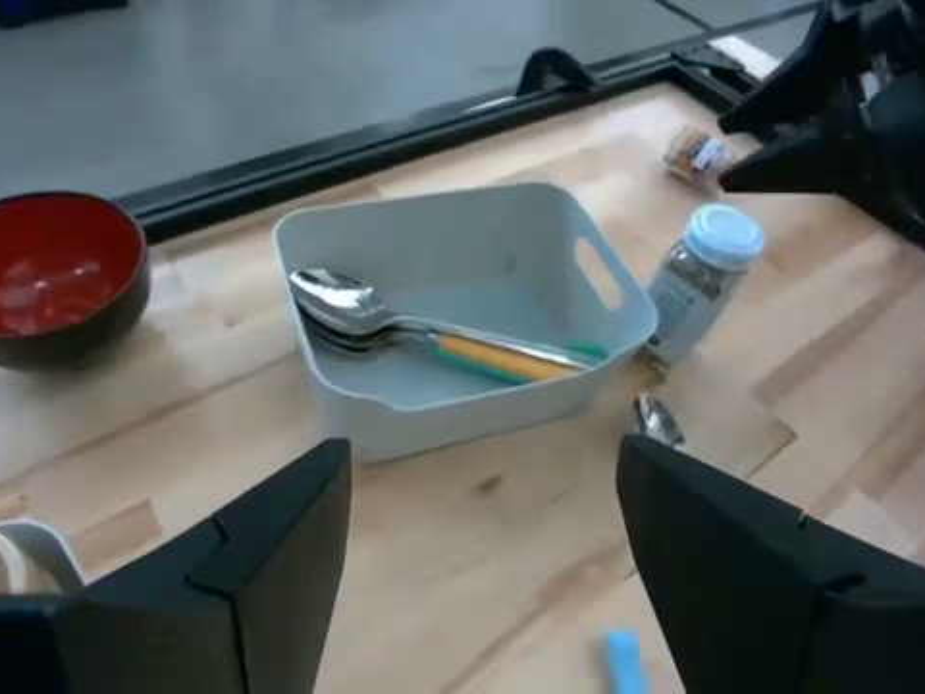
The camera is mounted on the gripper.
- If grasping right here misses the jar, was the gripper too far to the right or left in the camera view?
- left
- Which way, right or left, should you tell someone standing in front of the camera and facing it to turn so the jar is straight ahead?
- left
